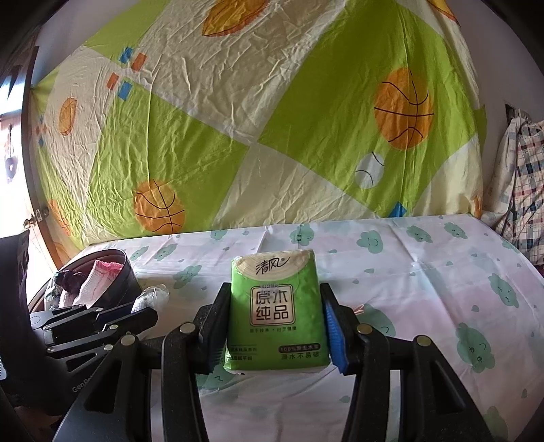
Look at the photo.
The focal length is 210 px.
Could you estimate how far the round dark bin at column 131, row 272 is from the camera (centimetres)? ~25.1 centimetres
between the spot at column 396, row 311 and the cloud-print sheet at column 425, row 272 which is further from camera The cloud-print sheet at column 425, row 272
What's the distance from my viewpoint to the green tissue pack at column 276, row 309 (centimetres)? ~9.7 centimetres
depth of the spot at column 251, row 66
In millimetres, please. ~272 millimetres
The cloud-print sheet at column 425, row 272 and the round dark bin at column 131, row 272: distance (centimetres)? ~41.1 centimetres
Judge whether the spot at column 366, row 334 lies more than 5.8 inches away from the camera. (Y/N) N
